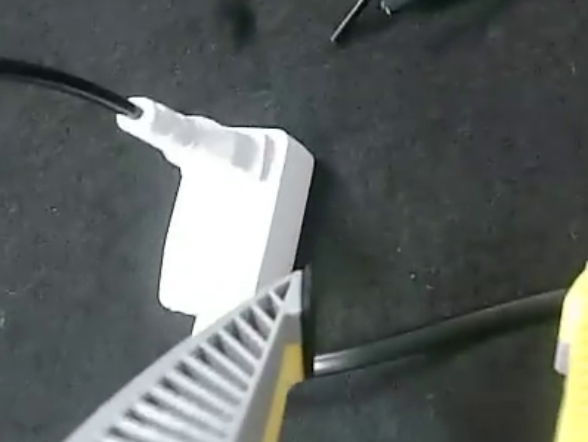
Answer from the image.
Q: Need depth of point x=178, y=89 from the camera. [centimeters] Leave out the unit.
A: 20.7
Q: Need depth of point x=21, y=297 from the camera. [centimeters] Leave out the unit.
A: 21.0
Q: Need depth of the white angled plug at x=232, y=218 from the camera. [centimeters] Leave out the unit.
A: 16.5
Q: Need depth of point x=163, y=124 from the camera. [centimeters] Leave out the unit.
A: 14.0
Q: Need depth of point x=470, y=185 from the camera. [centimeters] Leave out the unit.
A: 16.2
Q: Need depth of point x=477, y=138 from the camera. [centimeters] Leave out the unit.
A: 16.4
